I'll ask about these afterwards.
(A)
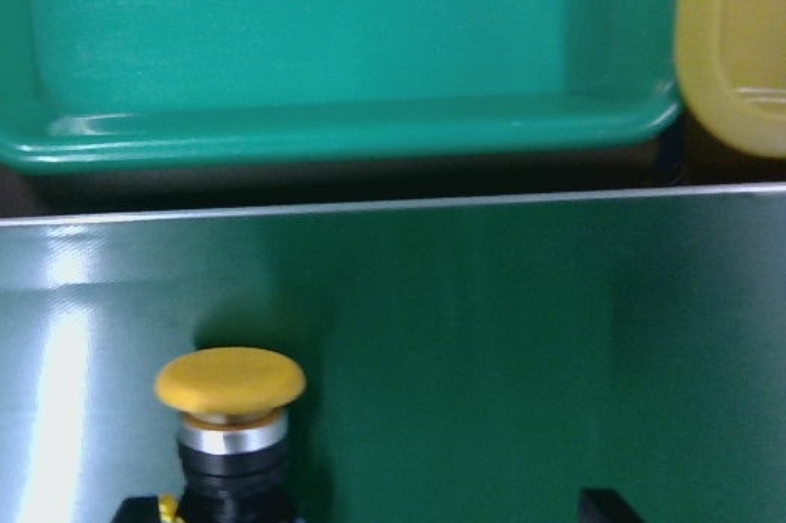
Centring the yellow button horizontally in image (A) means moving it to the right.
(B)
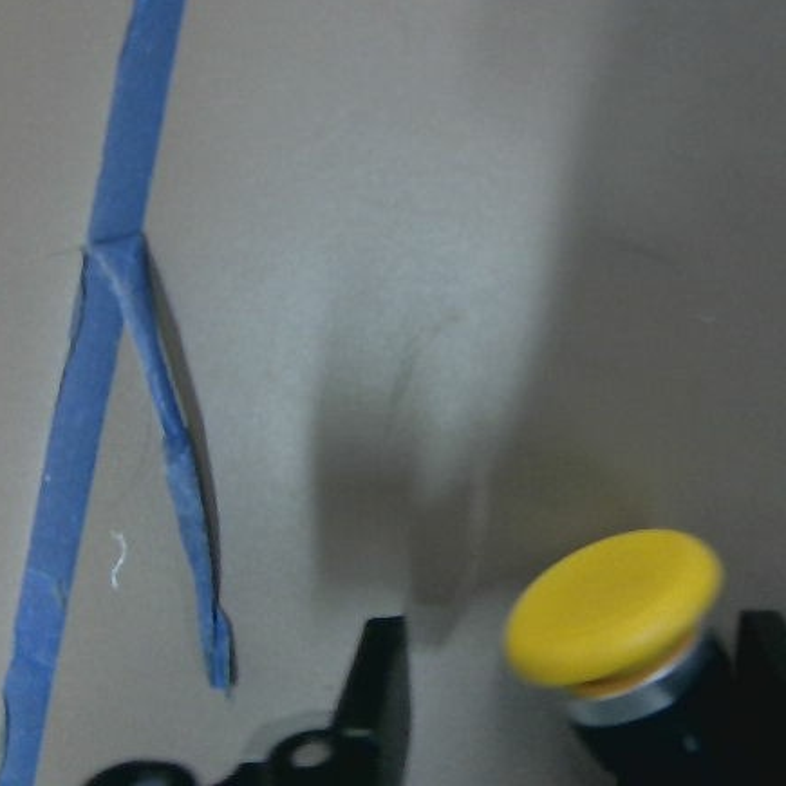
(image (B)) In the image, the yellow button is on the right.
